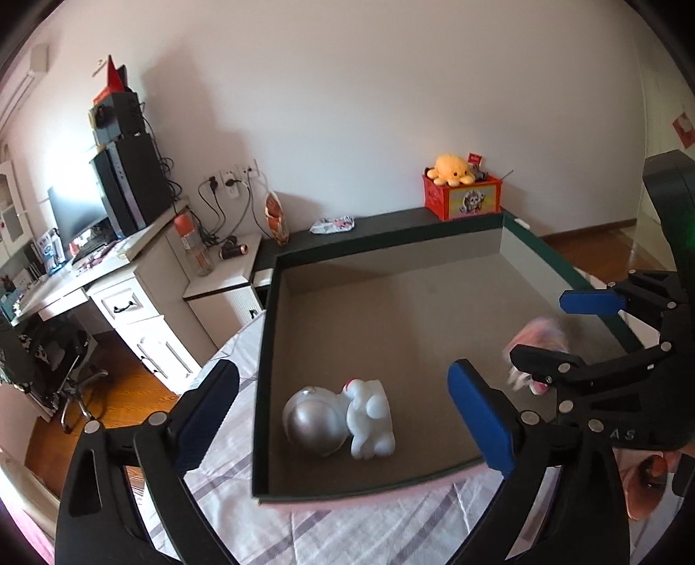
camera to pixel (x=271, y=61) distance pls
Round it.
0.78 m
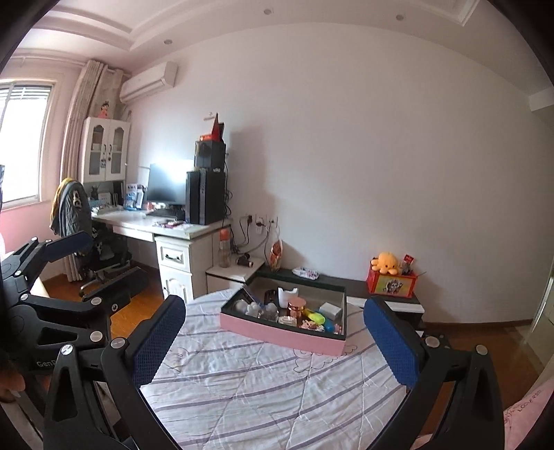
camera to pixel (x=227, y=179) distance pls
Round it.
1.63 m
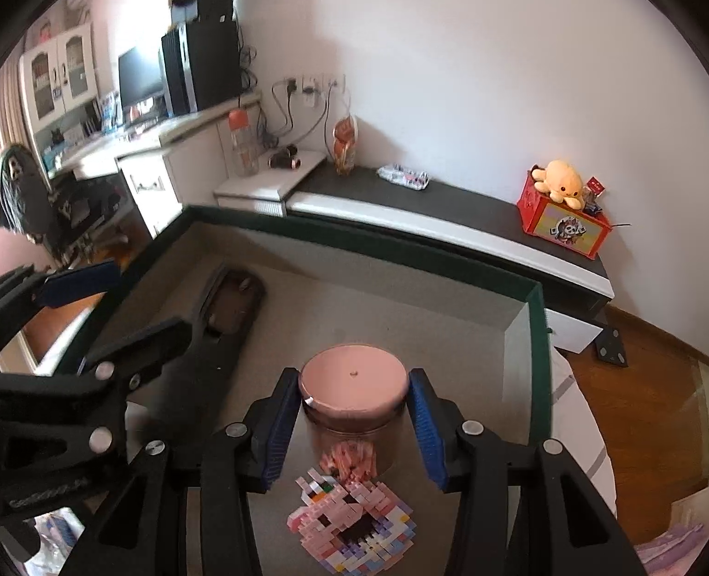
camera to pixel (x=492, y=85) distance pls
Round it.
0.70 m
